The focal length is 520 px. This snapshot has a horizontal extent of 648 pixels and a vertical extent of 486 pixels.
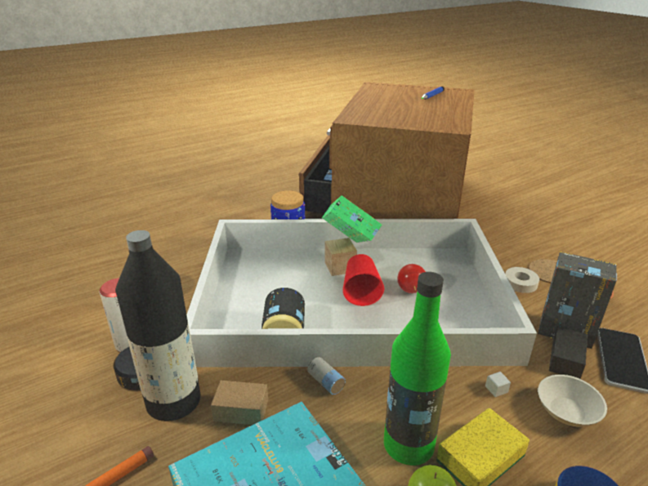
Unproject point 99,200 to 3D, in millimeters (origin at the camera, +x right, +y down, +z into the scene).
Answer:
(-635, -120, 1460)

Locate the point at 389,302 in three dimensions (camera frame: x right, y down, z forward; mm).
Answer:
(134, 122, 1059)

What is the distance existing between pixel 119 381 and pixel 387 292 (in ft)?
1.779

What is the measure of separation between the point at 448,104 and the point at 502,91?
4.204 ft

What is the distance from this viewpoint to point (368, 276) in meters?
1.102

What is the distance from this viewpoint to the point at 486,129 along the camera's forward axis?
1.976 metres

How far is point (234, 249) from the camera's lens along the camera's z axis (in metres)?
1.233

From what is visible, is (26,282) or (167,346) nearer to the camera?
(167,346)

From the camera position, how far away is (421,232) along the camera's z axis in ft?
3.987

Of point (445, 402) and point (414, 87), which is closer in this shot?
point (445, 402)

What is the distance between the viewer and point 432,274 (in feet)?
2.048

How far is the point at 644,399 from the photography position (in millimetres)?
847

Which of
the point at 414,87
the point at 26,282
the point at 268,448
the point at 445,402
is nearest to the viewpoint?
the point at 268,448

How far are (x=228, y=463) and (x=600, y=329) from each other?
725mm

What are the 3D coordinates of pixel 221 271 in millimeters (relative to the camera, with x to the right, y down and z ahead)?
(-228, 64, 1154)

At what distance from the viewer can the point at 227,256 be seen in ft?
3.954

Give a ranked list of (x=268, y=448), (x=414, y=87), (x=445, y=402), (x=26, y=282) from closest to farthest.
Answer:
1. (x=268, y=448)
2. (x=445, y=402)
3. (x=26, y=282)
4. (x=414, y=87)

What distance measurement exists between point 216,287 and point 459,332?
1.689ft

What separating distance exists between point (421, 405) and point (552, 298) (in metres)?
0.400

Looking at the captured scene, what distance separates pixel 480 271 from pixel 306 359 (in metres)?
0.461

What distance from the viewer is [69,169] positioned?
1647 millimetres

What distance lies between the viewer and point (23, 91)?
2.423 meters

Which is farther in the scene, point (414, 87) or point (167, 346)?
point (414, 87)
